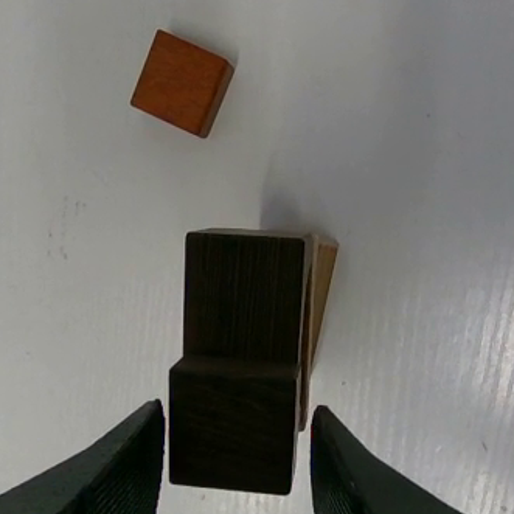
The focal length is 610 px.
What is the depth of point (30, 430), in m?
0.29
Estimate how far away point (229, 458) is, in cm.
14.4
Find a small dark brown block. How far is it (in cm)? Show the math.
Position in the image: (184, 83)
Edge pixels: (143, 67), (221, 101)
Size in the image = √((221 - 143)² + (101 - 67)²) = 85 px
Actual size ≈ 3.2 cm
Depth = focal length · actual size / size in the image = 610 · 3.2 / 85 = 23.0 cm
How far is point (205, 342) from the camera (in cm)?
15.1
